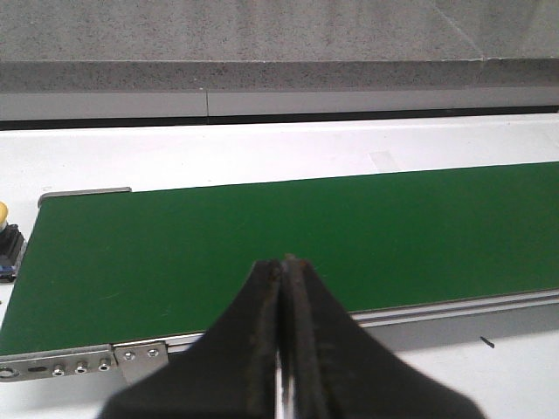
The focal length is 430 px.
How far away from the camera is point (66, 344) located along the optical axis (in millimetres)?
286

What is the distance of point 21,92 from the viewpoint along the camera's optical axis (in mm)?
527

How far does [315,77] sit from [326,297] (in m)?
0.500

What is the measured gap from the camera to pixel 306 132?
598 mm

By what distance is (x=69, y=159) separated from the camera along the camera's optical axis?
1.721ft

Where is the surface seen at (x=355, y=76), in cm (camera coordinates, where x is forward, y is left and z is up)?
(56.9, -10.0, 15.1)

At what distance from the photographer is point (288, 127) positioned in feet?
1.976

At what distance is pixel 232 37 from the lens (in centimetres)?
57.5

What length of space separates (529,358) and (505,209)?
132 mm

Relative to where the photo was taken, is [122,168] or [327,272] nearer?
[327,272]

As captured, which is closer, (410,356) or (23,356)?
(23,356)

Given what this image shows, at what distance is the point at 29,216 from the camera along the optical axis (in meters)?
0.457

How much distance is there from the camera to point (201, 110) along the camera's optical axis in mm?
589

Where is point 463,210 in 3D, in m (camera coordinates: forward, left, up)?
(0.403, -0.171, -0.019)

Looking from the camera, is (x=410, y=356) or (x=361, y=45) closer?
(x=410, y=356)

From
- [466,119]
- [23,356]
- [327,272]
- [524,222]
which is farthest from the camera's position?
[466,119]

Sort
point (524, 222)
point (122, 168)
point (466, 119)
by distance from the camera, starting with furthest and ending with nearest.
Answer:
point (466, 119), point (122, 168), point (524, 222)

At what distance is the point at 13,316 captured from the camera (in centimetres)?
29.9

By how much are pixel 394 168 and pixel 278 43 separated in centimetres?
22.6

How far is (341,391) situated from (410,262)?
31.0cm

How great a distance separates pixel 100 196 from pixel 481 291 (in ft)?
1.088

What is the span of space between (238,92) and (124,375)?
0.380 meters

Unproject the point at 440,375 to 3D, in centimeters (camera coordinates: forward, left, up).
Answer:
(35.9, -13.3, -15.4)
